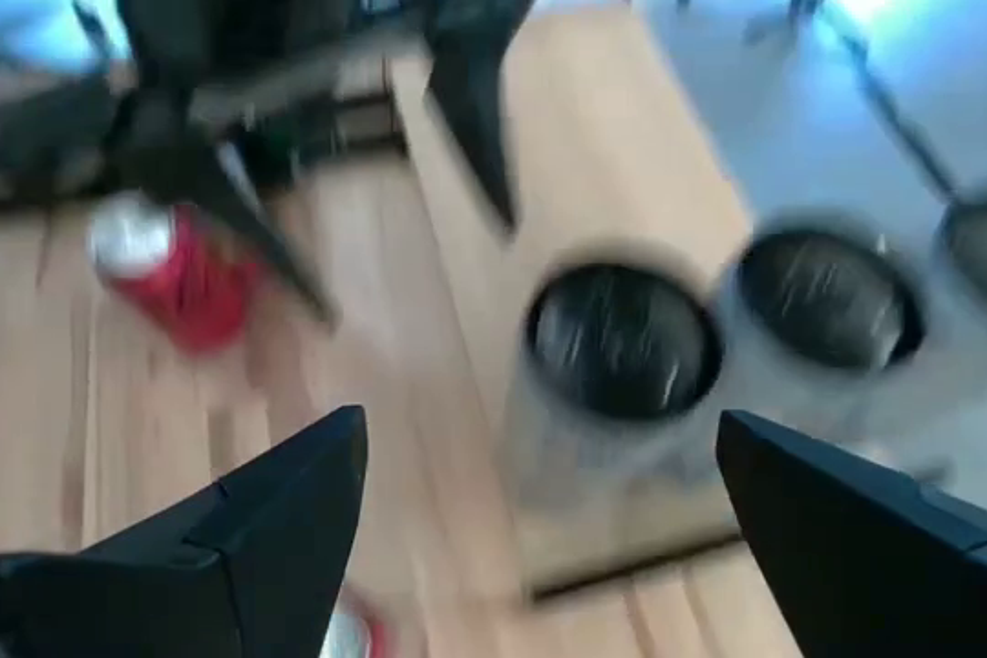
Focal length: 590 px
Give me the fingertip distance to the red can @ 163,265.
[A] 14.0 cm
[B] 35.5 cm
[C] 22.3 cm
[B] 35.5 cm
